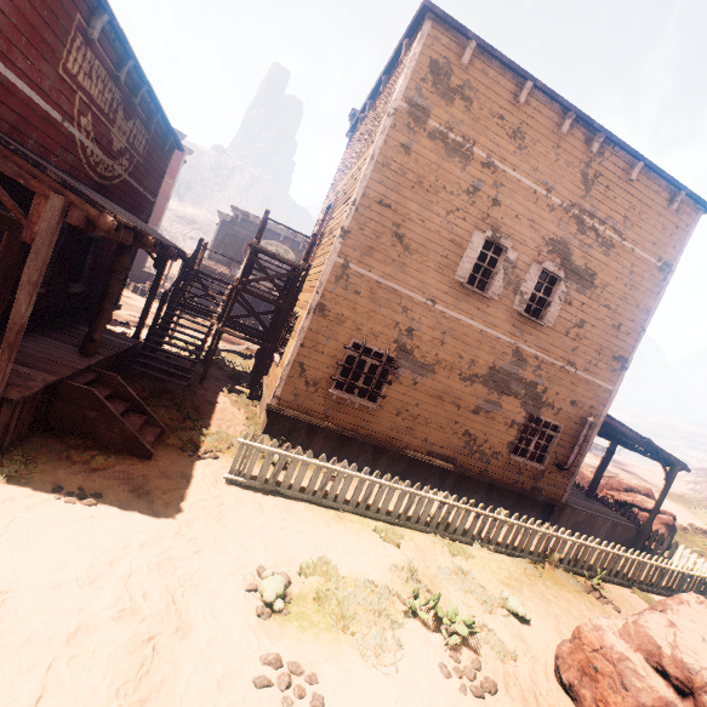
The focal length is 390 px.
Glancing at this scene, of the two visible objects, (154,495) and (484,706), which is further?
(154,495)

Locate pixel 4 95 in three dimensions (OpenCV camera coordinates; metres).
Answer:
(-5.12, -3.79, 5.67)

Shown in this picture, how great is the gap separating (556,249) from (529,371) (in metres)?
3.56

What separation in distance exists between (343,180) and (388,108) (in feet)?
13.1

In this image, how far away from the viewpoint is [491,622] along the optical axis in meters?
6.28

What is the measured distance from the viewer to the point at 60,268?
9094 mm

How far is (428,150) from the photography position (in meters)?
9.82

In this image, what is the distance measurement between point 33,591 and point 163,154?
13.2 metres

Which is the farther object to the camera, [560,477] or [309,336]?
[560,477]

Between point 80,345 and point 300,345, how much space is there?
4.76 m

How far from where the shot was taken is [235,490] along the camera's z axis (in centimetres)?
703

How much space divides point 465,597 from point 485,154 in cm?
1009

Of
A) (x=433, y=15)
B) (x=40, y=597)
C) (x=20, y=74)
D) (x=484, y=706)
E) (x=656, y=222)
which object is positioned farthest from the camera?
(x=656, y=222)

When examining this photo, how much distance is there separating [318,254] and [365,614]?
9.74 meters

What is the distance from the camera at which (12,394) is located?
5139 millimetres

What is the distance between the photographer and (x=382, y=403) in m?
10.6

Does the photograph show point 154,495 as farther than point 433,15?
No

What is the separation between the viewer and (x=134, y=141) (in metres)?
10.4

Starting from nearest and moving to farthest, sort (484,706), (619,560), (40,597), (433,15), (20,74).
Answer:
(40,597) < (484,706) < (20,74) < (433,15) < (619,560)

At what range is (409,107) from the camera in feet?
31.2

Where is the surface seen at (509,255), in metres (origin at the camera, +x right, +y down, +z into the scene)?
(4.29, -2.69, 10.74)

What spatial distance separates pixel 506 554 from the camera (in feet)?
30.2

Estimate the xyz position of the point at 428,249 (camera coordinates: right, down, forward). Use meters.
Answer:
(1.96, -2.73, 10.22)
